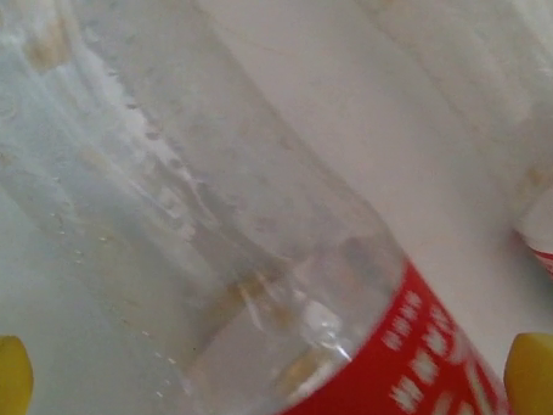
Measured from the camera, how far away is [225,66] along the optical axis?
0.140 meters

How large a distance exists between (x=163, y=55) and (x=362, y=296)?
0.291 ft

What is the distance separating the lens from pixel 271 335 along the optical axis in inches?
3.52

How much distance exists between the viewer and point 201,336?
133 millimetres

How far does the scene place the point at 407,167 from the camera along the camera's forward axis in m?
0.159

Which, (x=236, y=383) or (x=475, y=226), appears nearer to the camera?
(x=236, y=383)

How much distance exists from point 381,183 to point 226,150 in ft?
0.170

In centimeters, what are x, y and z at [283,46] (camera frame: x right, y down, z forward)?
(0.2, -5.0, 14.6)

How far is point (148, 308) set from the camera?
0.129 meters

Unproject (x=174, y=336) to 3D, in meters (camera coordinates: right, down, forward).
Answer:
(-0.028, 0.035, 0.131)

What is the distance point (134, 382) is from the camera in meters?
0.127

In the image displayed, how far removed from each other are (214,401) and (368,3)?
0.432 feet

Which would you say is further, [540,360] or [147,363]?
[147,363]

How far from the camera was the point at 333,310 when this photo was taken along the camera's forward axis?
0.088 meters

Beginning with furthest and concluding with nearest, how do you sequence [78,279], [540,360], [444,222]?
[444,222]
[78,279]
[540,360]

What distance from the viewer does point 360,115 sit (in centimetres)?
15.4

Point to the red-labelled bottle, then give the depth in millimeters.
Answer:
(259,244), 140 millimeters

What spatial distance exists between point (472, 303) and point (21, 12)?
0.164m
